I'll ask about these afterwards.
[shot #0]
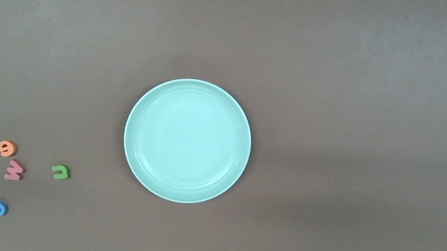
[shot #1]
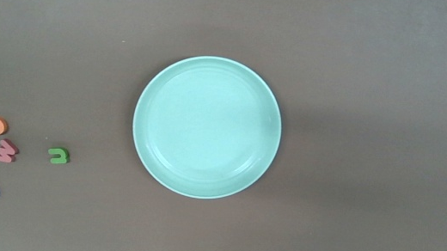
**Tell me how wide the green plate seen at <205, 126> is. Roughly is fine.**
From the image, the width of the green plate seen at <205, 126> is estimated at 200 mm.

